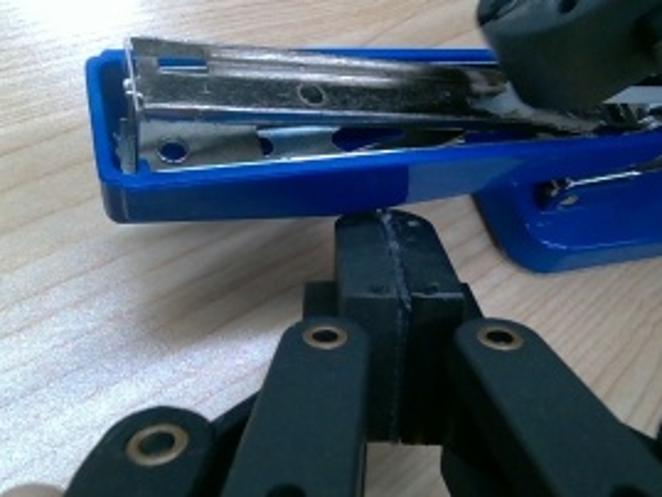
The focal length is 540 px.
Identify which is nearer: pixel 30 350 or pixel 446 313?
pixel 446 313

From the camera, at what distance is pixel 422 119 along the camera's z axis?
8.2 cm

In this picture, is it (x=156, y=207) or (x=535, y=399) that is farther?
(x=156, y=207)

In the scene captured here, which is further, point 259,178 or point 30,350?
point 30,350

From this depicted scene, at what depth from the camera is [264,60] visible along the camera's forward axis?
76mm

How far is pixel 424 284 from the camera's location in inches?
2.54

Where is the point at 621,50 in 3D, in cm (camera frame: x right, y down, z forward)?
(4.1, -2.8, 7.4)

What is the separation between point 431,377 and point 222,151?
0.04 meters

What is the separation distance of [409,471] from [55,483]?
0.196 feet

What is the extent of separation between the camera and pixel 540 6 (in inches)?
2.94

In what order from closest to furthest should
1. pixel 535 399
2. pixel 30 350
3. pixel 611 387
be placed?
pixel 535 399 < pixel 30 350 < pixel 611 387

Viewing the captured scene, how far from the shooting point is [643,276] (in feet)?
0.43

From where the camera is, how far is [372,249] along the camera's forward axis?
7.4 centimetres

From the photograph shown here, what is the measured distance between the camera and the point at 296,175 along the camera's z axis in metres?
0.07

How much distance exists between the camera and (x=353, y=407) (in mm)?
46

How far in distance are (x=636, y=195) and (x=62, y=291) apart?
12.8 centimetres

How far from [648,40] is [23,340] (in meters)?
0.11

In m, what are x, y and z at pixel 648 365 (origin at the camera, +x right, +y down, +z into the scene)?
(0.071, 0.026, 0.120)

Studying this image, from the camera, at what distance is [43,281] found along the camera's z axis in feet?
0.32

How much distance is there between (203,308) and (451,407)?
0.06 meters

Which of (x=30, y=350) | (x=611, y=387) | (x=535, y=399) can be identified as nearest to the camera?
(x=535, y=399)

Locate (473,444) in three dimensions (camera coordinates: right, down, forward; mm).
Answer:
(16, 22, 61)

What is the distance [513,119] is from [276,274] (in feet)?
0.18
